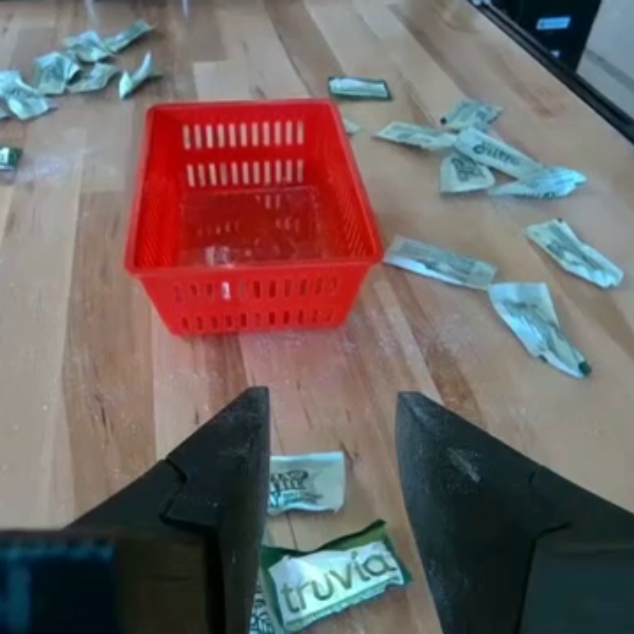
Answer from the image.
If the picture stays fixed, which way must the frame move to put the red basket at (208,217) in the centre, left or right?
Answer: left
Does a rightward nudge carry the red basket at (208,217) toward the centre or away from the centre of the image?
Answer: toward the centre
